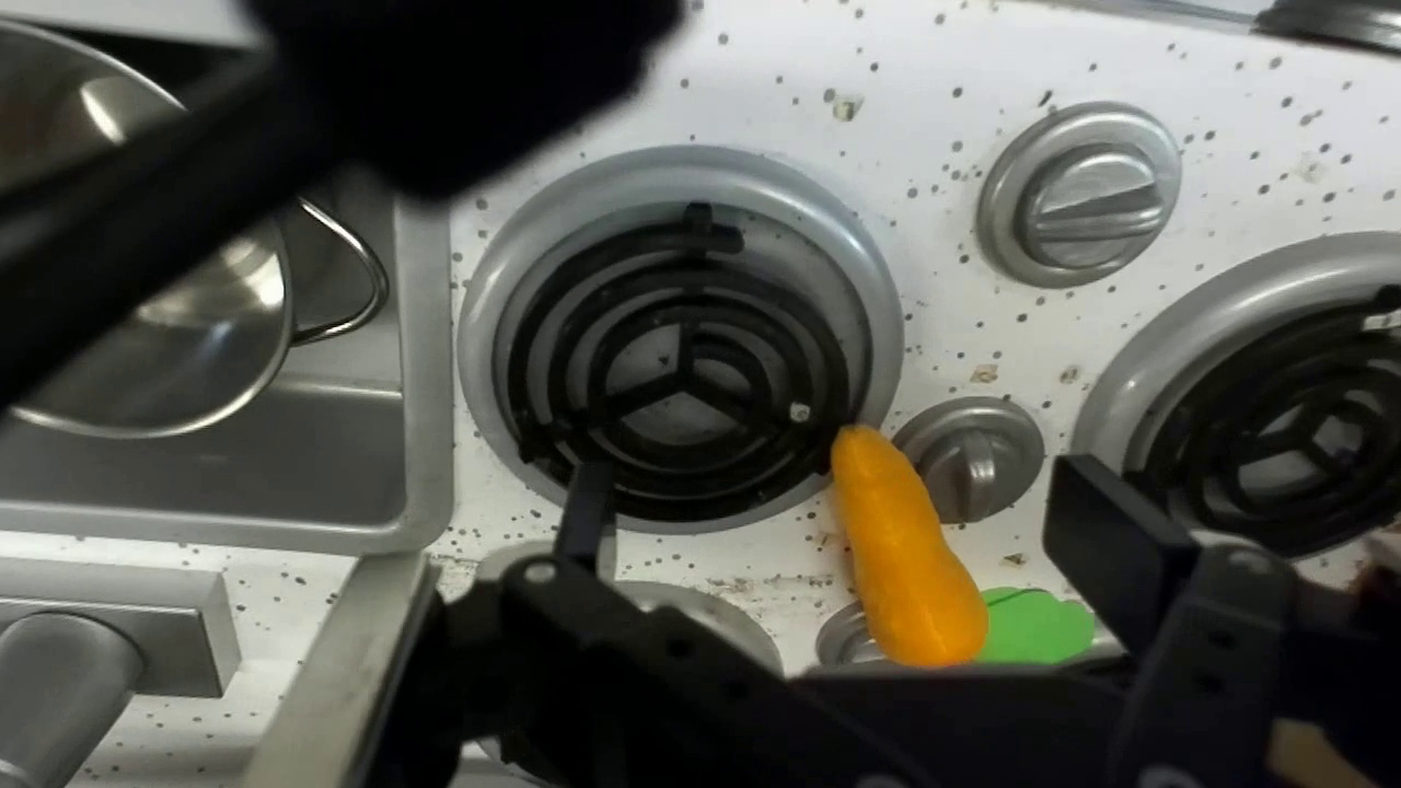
If someone blew on the silver pot at (177, 368) from the side facing away from the middle of the photo, which way would it drift in the image, right or left?
Right.
Measuring sideways from the silver pot at (177, 368), which edge of the frame, right or left, could a ruler reach only in the longest distance?
Right.
